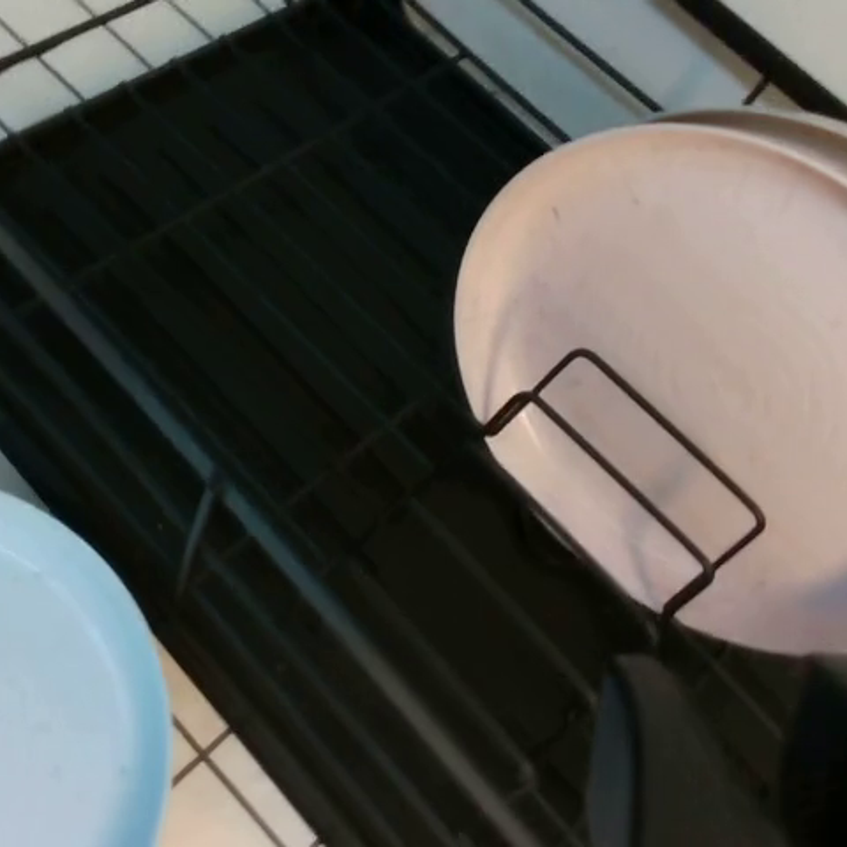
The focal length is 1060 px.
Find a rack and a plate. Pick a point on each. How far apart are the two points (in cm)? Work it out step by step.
Rack: at (193, 265), depth ~ 50.3 cm
Plate: at (689, 355), depth ~ 40.0 cm
Gap across the image ~ 20.2 cm
Depth gap = 50.3 - 40.0 = 10.3 cm
Straight-line distance = sqrt(gap across the image**2 + depth gap**2) = sqrt(20.2**2 + 10.3**2) = 22.7 cm
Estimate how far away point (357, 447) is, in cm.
47.8
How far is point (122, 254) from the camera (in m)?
0.496
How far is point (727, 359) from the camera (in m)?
0.390
